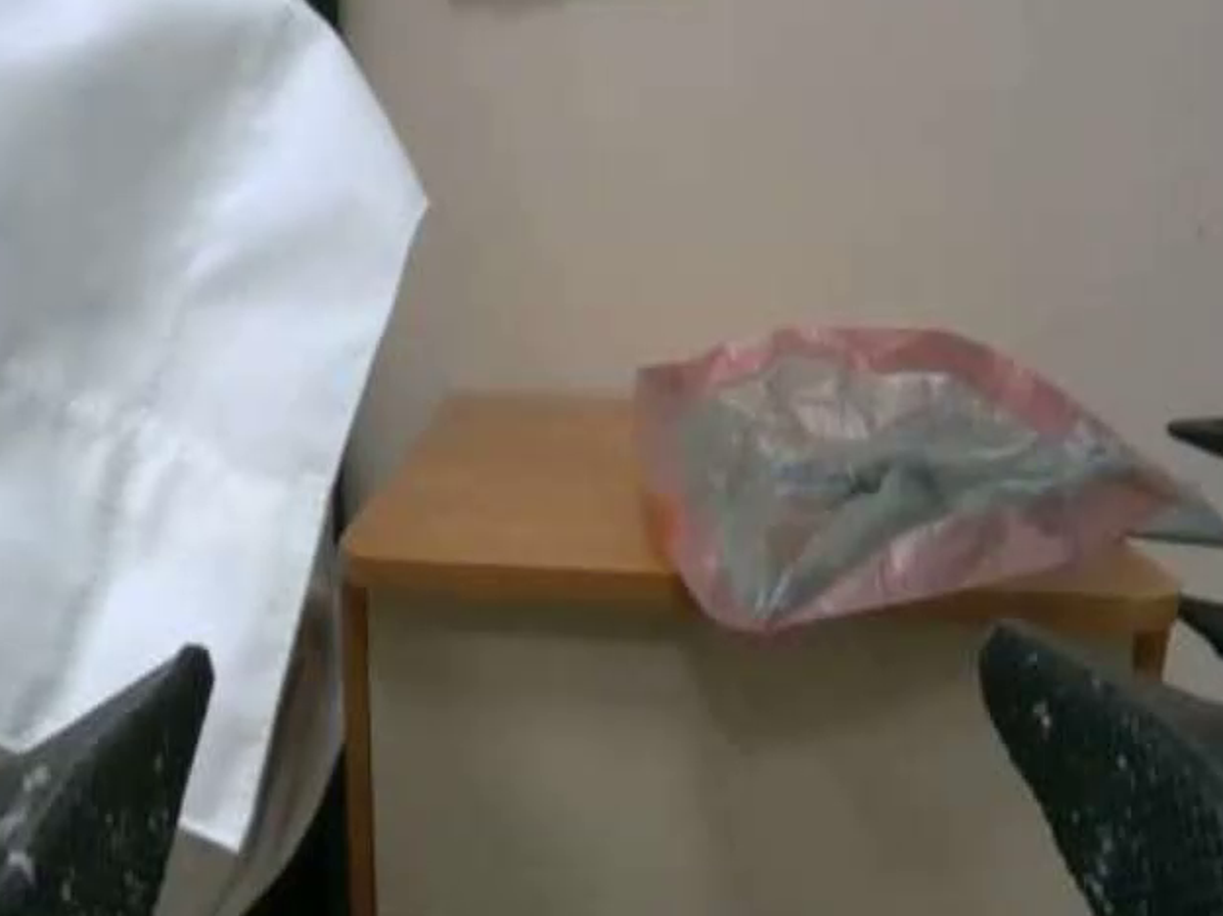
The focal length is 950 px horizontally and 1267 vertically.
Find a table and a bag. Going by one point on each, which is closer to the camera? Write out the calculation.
Table: at (501, 492), depth ≈ 54.6 cm
Bag: at (871, 472), depth ≈ 48.2 cm
Depths: 48.2 < 54.6
Closer: bag
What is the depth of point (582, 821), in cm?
50.5
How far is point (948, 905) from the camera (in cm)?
49.7
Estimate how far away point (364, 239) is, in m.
0.181
